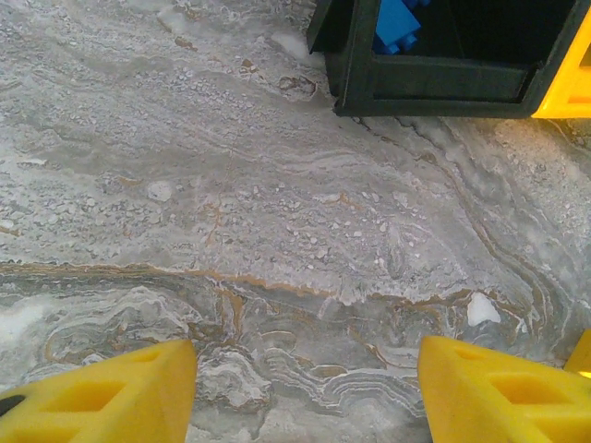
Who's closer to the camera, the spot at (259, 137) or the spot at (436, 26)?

spot at (259, 137)

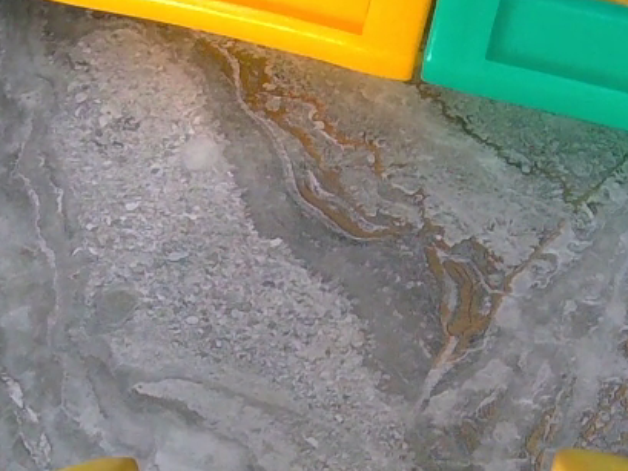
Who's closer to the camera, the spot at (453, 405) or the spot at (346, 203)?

spot at (453, 405)

